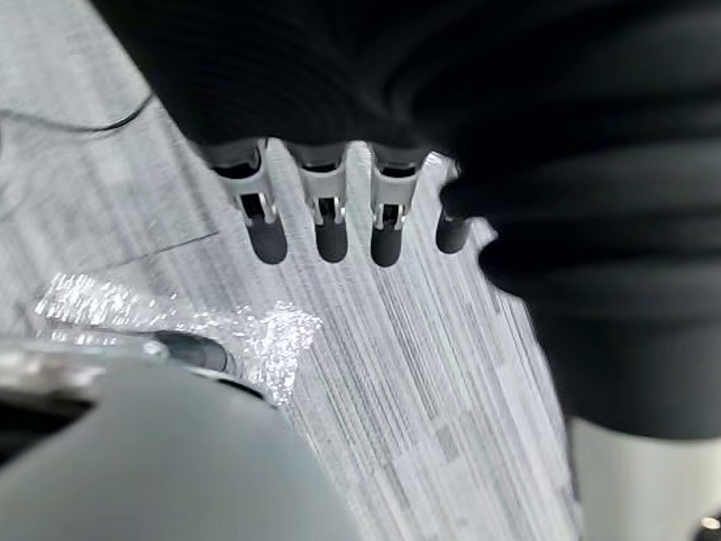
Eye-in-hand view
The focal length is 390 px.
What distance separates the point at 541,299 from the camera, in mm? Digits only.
65

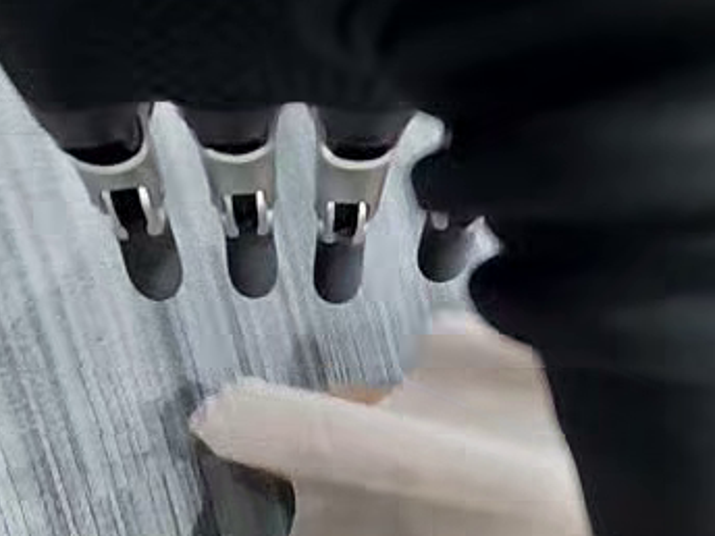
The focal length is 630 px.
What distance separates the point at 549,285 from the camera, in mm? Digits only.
68

